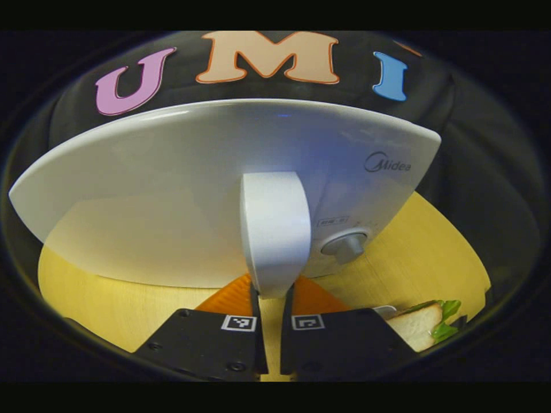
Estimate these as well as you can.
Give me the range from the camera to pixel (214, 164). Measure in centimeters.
6.8 cm
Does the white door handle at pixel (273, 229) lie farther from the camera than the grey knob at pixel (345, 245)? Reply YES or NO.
NO
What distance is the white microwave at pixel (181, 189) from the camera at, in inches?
2.9 in
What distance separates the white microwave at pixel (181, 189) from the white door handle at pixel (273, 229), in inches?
1.8 in
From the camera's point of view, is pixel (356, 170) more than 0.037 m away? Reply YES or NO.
YES
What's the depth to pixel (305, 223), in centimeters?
6.7 cm
